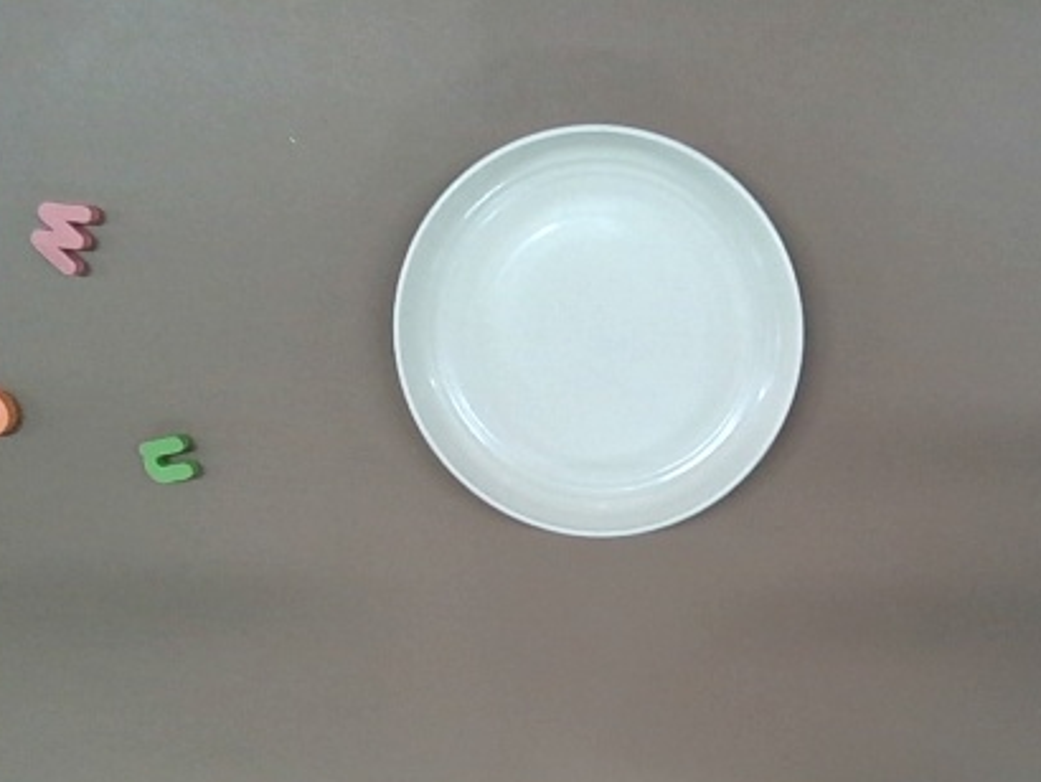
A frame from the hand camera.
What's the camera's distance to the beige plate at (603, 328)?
0.495 metres

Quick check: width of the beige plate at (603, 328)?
0.200 metres

